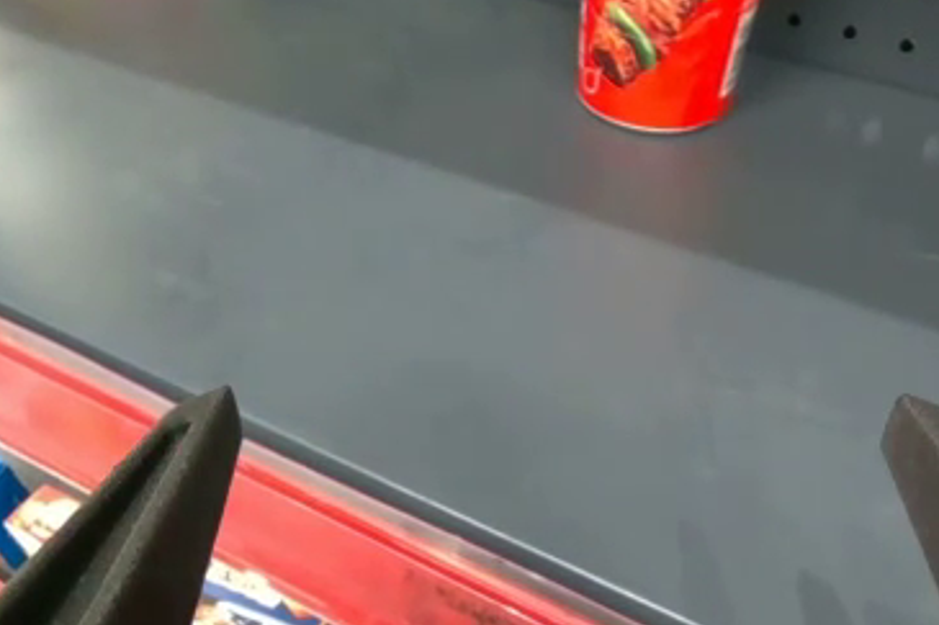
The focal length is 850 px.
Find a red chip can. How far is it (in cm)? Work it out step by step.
Position in the image: (662, 29)
Opposite edges: (580, 57), (739, 57)
Apparent size = 739 - 580 = 159 px
Actual size ~ 6.6 cm
Distance = focal length * actual size / apparent size = 850 * 6.6 / 159 = 35.3 cm
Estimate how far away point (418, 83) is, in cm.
37.5
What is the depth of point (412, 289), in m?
0.30
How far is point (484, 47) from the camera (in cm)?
39.3
